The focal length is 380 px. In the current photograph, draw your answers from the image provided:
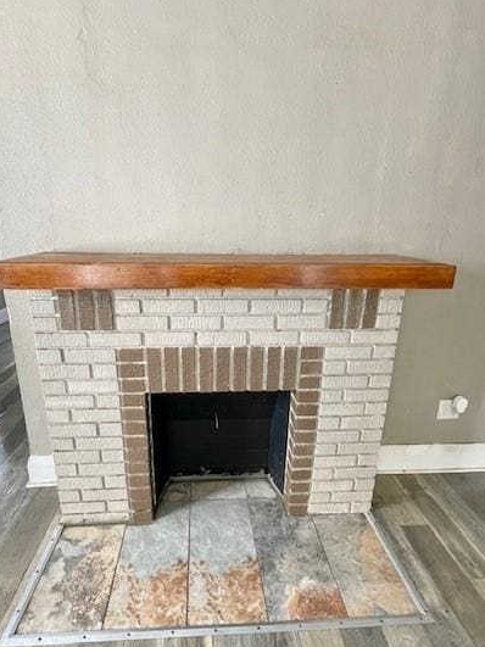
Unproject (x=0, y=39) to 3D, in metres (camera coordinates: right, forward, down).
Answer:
(-0.89, 1.39, -1.04)

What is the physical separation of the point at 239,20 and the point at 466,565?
229cm

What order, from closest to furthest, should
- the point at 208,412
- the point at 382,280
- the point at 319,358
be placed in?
the point at 382,280 → the point at 319,358 → the point at 208,412

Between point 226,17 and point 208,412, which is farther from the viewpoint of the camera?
point 208,412

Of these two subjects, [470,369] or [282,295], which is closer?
[282,295]

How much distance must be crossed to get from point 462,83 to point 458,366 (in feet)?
4.14

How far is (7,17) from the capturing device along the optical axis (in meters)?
1.38

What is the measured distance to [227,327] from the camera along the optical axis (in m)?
1.50

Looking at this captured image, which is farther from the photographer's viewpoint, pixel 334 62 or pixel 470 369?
pixel 470 369

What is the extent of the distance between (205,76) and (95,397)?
1325 millimetres

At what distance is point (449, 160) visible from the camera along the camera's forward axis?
1.67m

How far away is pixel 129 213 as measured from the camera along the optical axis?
1582mm

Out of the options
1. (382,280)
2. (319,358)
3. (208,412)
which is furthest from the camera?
(208,412)

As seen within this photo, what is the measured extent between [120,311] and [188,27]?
1078 millimetres

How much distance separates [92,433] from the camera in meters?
1.58

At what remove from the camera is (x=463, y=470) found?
2145mm

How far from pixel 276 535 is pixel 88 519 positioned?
0.83 meters

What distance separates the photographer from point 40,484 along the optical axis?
1.91 m

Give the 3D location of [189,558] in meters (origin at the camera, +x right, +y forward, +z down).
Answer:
(-0.21, 1.53, 0.95)

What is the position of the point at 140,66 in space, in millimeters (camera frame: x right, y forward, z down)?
(-384, 1442, -965)

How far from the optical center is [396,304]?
5.11ft

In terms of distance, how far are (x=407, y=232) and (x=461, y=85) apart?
0.59 m

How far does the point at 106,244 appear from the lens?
161cm
